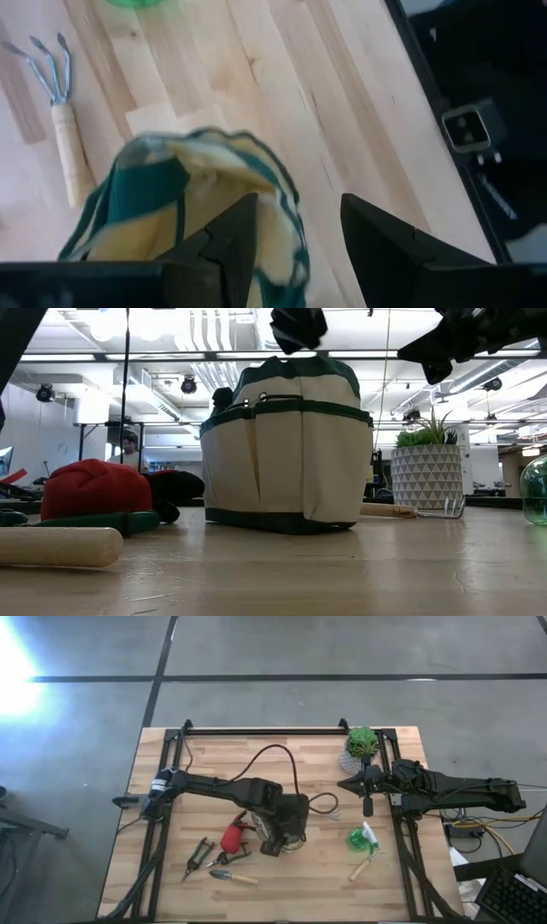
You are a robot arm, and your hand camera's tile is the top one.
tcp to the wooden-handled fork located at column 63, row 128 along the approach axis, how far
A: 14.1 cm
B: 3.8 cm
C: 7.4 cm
A
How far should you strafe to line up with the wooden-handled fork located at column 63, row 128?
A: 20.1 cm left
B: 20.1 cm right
A
